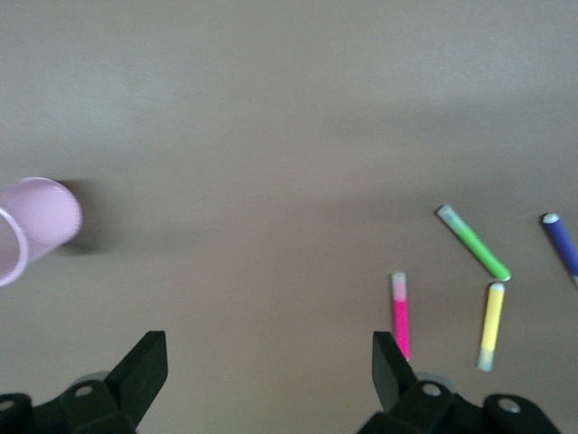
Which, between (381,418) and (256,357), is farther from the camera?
(256,357)

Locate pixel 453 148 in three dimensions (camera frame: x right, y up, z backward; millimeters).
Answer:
(185, 82, -398)

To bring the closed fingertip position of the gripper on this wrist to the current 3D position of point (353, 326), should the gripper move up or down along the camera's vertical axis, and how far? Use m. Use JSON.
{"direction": "down", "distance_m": 0.080}

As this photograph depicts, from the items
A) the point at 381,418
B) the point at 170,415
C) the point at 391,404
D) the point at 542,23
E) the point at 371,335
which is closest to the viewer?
the point at 381,418

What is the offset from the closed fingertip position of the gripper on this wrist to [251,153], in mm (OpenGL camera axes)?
(-35, 138, -229)

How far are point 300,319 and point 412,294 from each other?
0.493 feet

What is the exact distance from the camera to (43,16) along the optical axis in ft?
1.132

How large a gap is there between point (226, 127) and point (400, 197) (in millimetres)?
216

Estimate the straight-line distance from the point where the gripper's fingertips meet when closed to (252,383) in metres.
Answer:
0.372

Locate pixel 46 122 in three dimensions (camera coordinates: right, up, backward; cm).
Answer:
(-26.6, 10.7, -37.6)

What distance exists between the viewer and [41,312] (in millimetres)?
448

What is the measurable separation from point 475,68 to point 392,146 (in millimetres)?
117

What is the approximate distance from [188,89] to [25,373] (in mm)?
446

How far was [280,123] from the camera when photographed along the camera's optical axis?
38.4cm

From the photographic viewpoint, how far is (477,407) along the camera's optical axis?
4.10 inches

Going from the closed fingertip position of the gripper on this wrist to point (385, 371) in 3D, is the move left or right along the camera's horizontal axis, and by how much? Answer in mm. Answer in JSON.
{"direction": "right", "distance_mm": 45}

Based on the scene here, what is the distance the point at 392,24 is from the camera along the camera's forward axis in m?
0.356

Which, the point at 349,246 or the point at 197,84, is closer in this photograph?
the point at 197,84

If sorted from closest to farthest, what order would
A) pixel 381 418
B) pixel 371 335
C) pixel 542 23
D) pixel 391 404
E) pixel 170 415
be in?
1. pixel 381 418
2. pixel 391 404
3. pixel 542 23
4. pixel 371 335
5. pixel 170 415

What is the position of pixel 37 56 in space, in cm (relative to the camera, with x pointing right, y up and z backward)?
(-26.1, 16.8, -35.6)

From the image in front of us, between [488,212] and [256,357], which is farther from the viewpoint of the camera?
[256,357]

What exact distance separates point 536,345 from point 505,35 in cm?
40.7

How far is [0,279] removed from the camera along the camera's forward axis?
0.332 m

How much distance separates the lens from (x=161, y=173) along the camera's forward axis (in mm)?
397

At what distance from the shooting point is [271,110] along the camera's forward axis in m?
0.380

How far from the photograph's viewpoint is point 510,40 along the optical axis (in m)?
0.364

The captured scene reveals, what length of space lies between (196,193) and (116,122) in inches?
4.43
